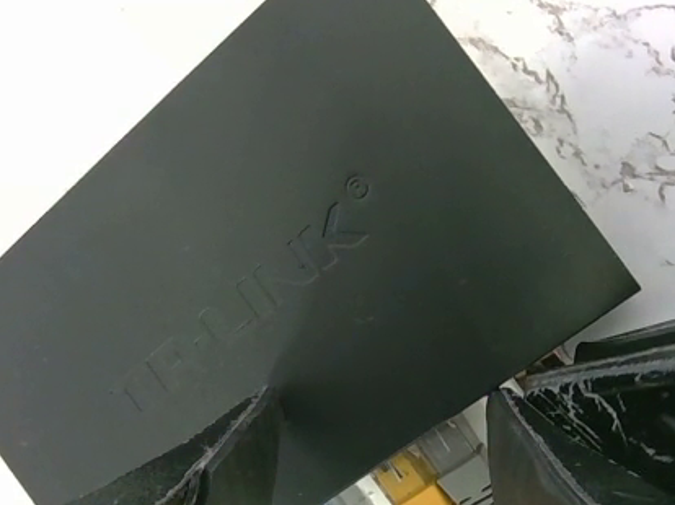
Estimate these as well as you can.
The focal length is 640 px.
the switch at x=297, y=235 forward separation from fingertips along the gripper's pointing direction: 1 inch
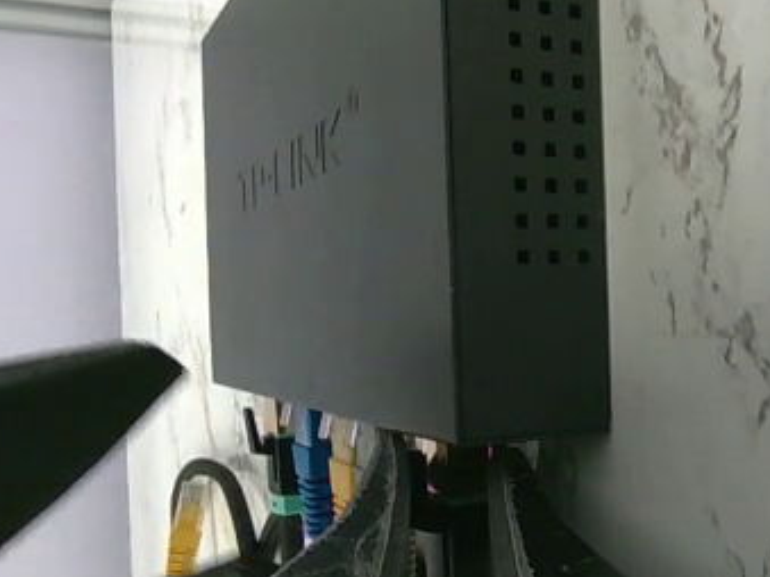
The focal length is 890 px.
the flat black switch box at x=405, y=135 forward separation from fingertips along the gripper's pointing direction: 1 inch
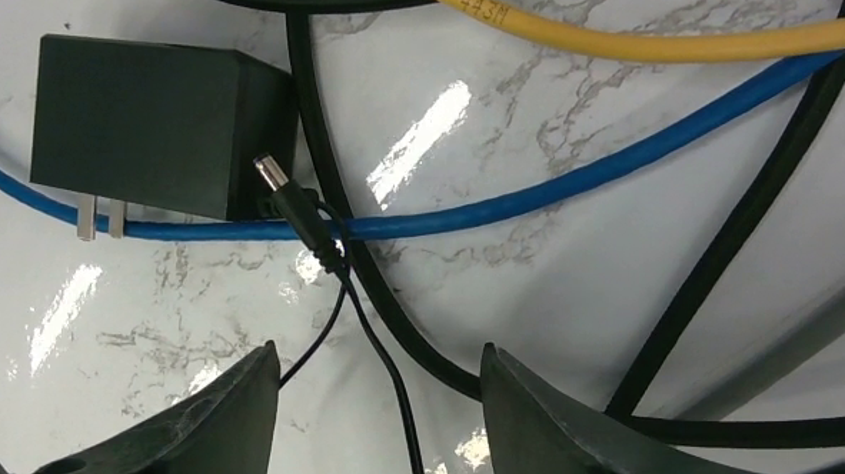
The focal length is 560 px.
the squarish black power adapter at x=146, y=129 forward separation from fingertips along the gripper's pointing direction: 2 inches
